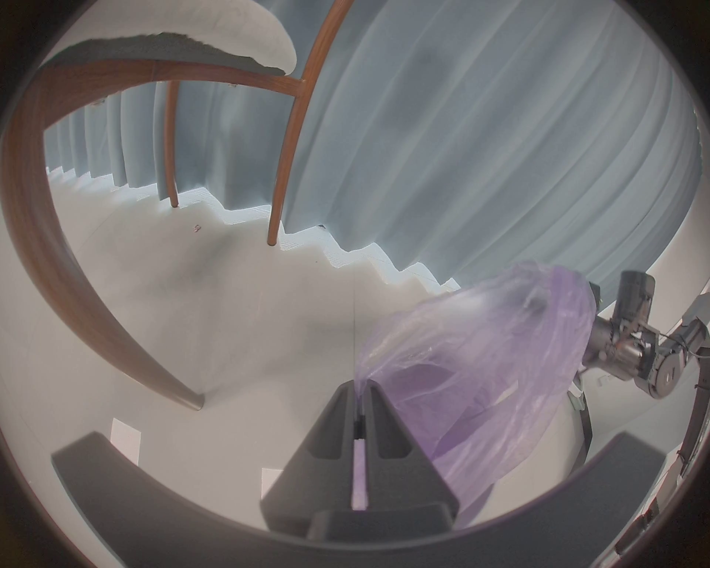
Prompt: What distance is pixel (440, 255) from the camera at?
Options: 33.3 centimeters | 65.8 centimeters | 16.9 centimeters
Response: 65.8 centimeters

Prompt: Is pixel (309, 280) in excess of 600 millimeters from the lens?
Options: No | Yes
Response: No

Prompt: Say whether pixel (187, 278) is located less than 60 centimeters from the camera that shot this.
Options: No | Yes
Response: Yes

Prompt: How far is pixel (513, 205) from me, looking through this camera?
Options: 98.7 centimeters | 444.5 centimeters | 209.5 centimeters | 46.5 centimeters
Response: 46.5 centimeters

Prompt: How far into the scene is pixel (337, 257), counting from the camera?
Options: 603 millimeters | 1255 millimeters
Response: 603 millimeters

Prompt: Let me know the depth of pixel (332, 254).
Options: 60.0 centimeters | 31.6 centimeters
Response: 60.0 centimeters

